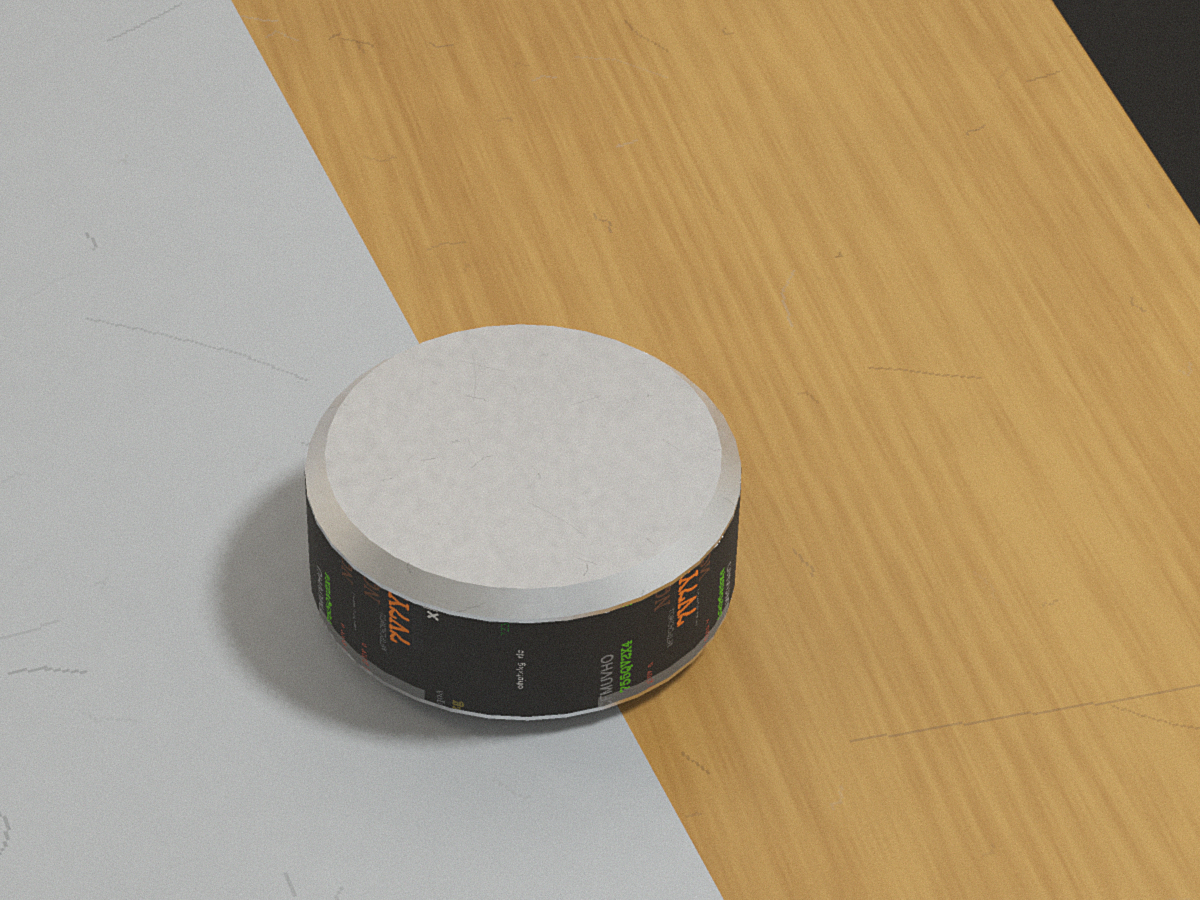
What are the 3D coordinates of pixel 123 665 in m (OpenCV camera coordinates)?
(-0.093, 0.042, 0.655)

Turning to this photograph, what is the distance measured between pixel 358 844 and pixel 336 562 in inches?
2.15

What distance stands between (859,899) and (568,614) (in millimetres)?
75

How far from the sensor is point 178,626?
663 mm

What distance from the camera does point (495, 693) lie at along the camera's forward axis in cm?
63.6

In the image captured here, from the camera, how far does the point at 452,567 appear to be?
0.63m

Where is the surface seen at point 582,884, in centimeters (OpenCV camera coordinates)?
(-0.3, 8.0, 61.5)

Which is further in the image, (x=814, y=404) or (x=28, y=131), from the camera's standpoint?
(x=28, y=131)

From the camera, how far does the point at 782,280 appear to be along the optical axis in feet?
2.46

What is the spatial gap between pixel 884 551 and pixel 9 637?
0.579ft

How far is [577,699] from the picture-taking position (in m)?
0.64

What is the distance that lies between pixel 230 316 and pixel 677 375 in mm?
118

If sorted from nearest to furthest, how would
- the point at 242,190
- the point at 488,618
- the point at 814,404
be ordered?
the point at 488,618, the point at 814,404, the point at 242,190

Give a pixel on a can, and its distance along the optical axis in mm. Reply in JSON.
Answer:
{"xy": [522, 521], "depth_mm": 637}

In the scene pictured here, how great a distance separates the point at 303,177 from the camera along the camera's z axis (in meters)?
0.77

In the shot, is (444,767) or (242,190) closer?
(444,767)

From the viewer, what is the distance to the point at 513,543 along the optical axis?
24.88 inches

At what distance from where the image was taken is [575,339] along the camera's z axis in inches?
26.66
